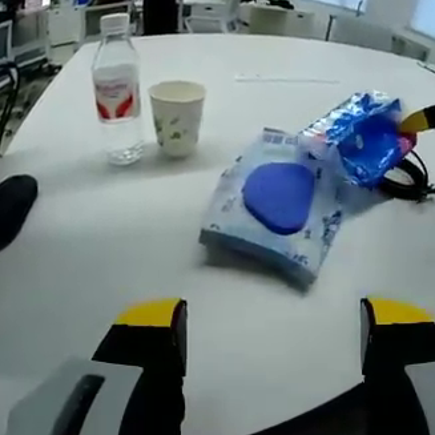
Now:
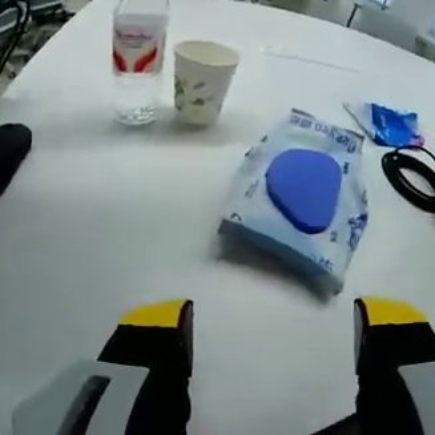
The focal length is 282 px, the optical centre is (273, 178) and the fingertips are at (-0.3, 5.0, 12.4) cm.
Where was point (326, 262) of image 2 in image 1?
[301, 257]
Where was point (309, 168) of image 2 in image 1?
[282, 178]
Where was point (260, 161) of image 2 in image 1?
[235, 179]
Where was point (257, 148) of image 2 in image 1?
[232, 168]
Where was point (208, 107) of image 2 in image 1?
[185, 139]
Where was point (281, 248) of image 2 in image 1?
[257, 249]
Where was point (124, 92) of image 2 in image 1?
[111, 136]
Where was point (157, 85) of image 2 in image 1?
[139, 126]
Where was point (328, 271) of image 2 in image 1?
[303, 265]
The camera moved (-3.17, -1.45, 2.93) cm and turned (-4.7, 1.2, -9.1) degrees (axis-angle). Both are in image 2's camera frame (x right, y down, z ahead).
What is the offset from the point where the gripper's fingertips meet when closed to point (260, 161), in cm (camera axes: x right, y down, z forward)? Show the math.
Match in image 1: (235, 179)
Lens distortion: small
Corrected for the turn = (235, 179) rotated by (4.7, -1.2, 9.1) degrees = (231, 149)
Shift in x = 231 − 260 = -29 px
Pixels from centre = 231 − 273 = -42 px
Depth = (focal length × move right − pixels from centre × move ahead) / shift = (282 × (-3.17) − (-42) × 2.93) / (-29) = (-893.94 − (-123.06)) / (-29) = -770.88 / (-29) = 26.6 cm
Right of the camera = (x − centre x) × depth / focal length = (260 − 273) × 26.6 / 282 = -1.2 cm
Down from the camera = (y − centre y) × depth / focal length = (161 − 178) × 26.6 / 282 = -1.6 cm
From the fingertips = (right, down, depth) − fingertips = (-1.2, -1.6, 26.6) − (-0.3, 5.0, 12.4) = (-0.9, -6.6, 14.2) cm
Is that point where the fingertips would close? no
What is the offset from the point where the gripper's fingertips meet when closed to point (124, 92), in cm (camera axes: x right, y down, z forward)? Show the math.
Match in image 1: (111, 136)
Lens distortion: too large to triangulate
Depth by eye ≈ 24.0 cm
Right of the camera ≈ -14.7 cm
Down from the camera ≈ -8.5 cm
From the fingertips = (right, down, depth) − fingertips = (-14.7, -8.5, 24.0) − (-0.3, 5.0, 12.4) = (-14.4, -13.5, 11.6) cm
Is that point where the fingertips would close? no
